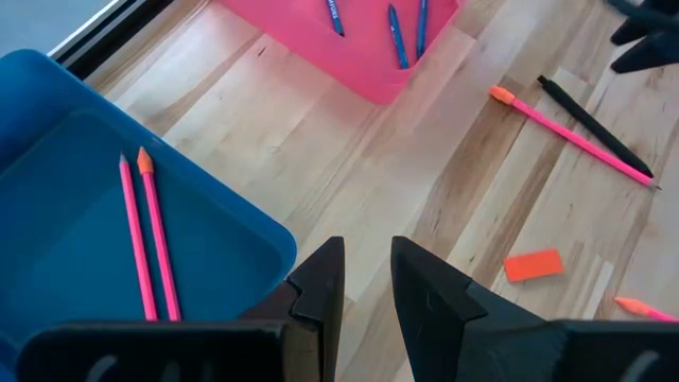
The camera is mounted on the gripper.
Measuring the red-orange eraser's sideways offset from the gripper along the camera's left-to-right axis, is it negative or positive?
positive

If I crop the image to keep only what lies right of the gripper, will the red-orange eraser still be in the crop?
yes

